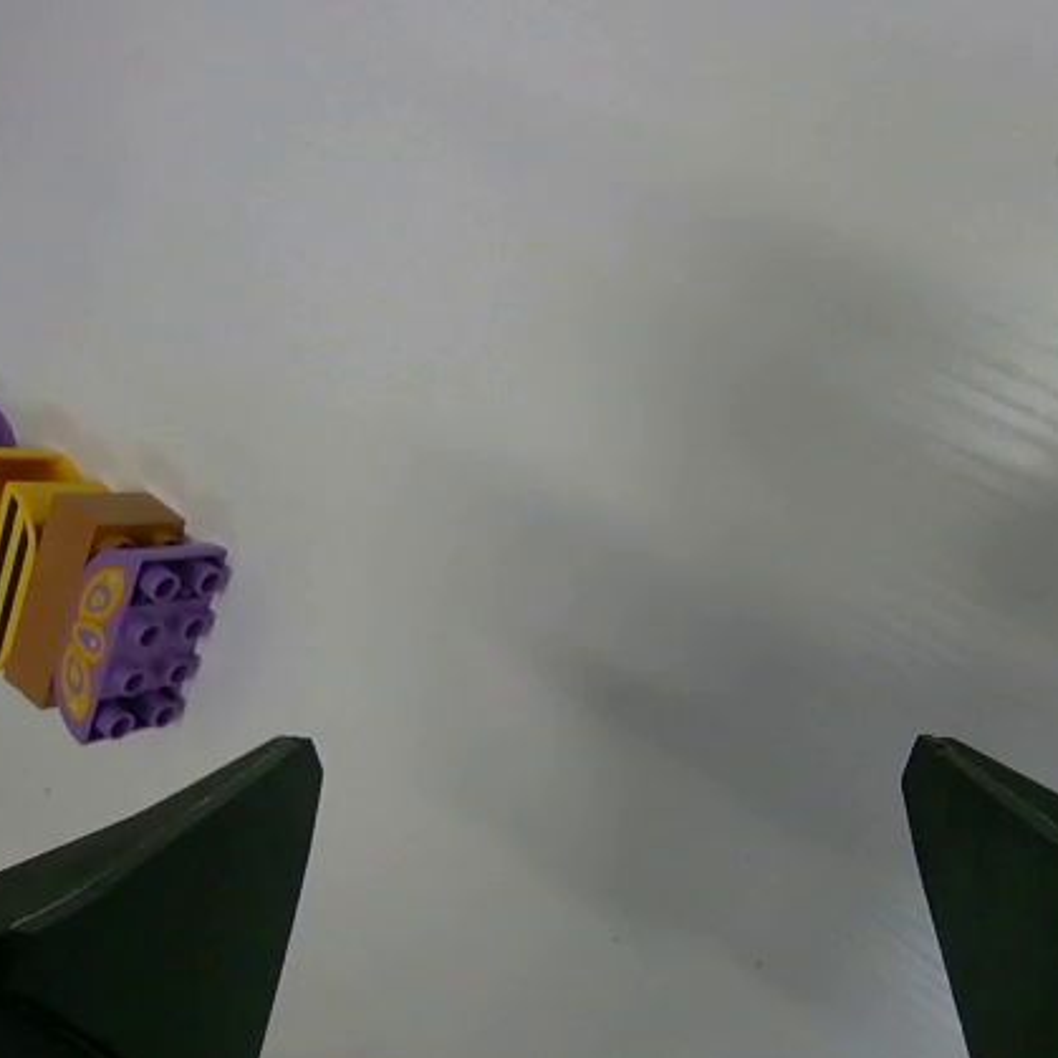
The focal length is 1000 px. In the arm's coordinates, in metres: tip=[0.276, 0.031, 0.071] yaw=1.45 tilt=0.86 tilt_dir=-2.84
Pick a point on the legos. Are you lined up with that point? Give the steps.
Legos: pixel (147, 640)
Going straight down, the gripper lands at: (767, 686)
Gap right in the image ≈ -0.175 m
Gap up in the image ≈ 0.005 m
Image right, in the arm's axes = (cos(yaw), sin(yaw)) = (cos(1.45), sin(1.45)) = (0.121, 0.993)
Image up, in the arm's axes = (-sin(yaw), cos(yaw)) = (-0.993, 0.121)
Move = gap right × image right + gap up × image up = -0.175 × (0.121, 0.993) + 0.005 × (-0.993, 0.121) = (-0.026, -0.173) m
Goal = tip + move = (0.276, 0.031) + (-0.026, -0.173) = (0.250, -0.142) m
Length of the move = √((-0.026)² + (-0.173)²) = 0.175 m
Lined up (within 0.02 m)? 0.175 ≥ 0.02, so no
